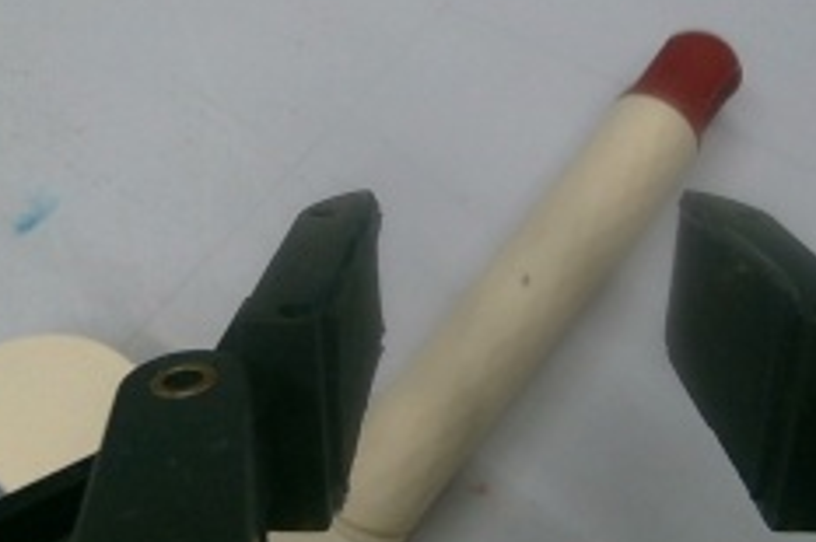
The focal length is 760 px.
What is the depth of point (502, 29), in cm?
22.1
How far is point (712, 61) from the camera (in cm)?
18.4
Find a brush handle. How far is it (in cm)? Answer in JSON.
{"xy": [432, 414], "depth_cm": 15.0}
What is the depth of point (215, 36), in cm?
22.2
